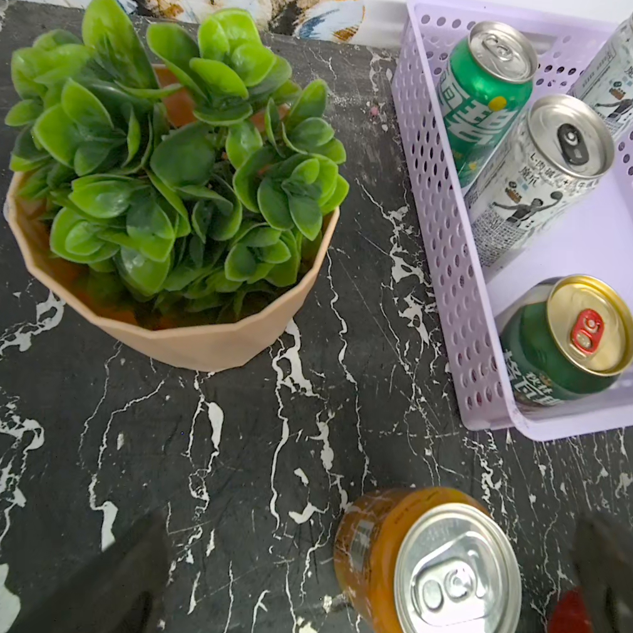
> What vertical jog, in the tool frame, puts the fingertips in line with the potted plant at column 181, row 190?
up: 49 millimetres
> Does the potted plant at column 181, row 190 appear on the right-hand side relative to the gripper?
no
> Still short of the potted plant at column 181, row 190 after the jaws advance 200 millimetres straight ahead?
no
